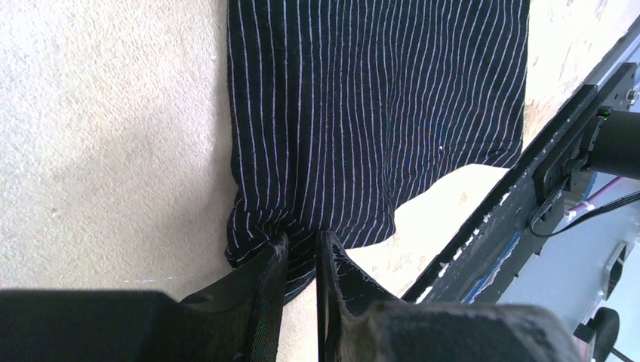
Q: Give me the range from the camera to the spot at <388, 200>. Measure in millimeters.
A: It's 180 mm away.
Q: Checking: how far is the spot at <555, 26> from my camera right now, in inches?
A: 9.8 in or so.
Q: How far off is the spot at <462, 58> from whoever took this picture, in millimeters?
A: 187 mm or so.
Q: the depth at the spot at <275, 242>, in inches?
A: 5.0 in or so.
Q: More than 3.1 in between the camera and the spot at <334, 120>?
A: Yep.
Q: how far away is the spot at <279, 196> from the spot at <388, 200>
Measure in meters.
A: Roughly 0.067 m in a straight line.
